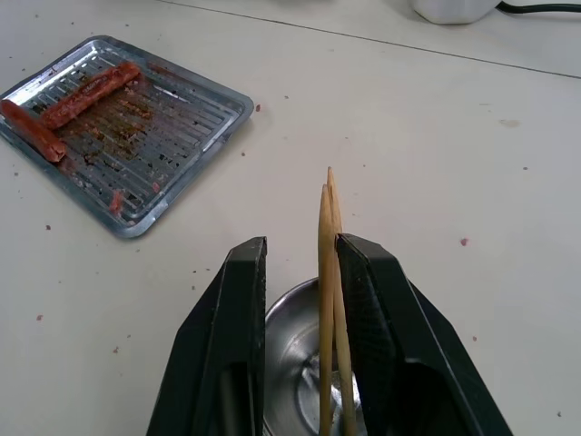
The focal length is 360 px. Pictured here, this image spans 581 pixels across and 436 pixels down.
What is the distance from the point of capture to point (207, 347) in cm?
6.1

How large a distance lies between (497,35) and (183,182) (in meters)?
0.31

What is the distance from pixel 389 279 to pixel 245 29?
0.37m

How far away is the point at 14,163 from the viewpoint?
30.1 centimetres

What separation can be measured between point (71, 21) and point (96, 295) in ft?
1.25

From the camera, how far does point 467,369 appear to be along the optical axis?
0.06 meters

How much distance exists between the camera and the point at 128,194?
26.3 centimetres

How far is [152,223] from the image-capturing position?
24.7 cm

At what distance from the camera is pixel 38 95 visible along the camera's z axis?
337mm

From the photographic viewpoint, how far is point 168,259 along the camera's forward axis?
0.24 meters

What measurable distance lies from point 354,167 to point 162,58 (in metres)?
0.22

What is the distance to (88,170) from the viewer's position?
28.1 cm

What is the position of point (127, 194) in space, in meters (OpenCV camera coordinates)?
(-0.115, -0.017, 0.263)

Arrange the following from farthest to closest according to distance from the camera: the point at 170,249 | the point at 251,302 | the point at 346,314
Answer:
the point at 170,249 → the point at 346,314 → the point at 251,302

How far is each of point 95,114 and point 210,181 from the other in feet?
0.45

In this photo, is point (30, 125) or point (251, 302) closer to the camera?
point (251, 302)

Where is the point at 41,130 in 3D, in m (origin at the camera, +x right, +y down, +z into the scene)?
(-0.199, -0.072, 0.291)

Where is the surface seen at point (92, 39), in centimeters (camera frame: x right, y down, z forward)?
(-20.0, -18.6, 36.9)

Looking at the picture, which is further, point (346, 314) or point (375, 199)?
point (375, 199)

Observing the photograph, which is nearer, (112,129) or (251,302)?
(251,302)

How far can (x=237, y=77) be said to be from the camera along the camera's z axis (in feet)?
1.08

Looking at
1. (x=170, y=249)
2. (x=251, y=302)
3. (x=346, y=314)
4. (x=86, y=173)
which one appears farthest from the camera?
(x=86, y=173)

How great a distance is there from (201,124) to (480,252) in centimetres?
22.3
